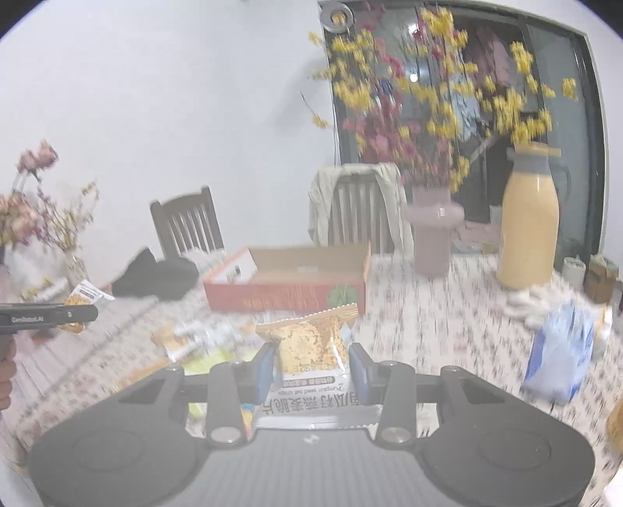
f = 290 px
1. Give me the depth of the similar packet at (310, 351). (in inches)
4.9 inches.
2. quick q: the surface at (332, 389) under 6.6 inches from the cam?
Yes.
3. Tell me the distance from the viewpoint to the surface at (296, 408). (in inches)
4.5 inches.
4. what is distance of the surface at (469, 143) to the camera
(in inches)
91.2 inches.
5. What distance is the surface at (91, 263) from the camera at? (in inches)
30.4 inches.
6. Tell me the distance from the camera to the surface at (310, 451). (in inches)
2.0 inches.
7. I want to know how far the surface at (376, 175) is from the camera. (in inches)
53.6 inches.
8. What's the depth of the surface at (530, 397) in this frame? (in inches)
10.5 inches.
